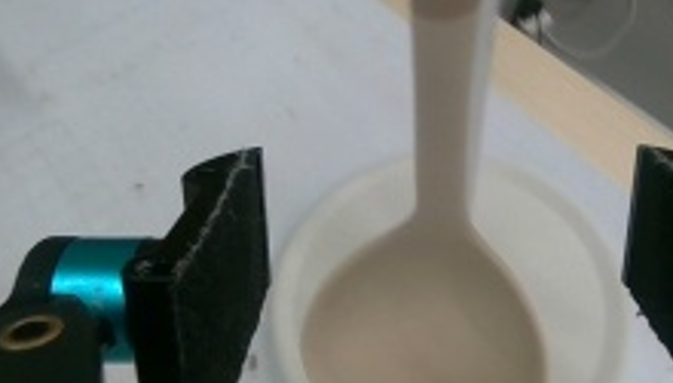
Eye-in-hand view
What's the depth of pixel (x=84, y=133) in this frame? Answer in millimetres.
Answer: 502
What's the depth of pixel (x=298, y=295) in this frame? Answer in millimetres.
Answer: 390
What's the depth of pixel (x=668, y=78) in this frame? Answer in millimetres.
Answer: 1287
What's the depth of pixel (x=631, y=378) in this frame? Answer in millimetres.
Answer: 356
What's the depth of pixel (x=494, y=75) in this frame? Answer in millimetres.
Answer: 486
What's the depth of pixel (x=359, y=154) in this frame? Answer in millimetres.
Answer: 459
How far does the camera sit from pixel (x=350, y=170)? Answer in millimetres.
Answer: 453
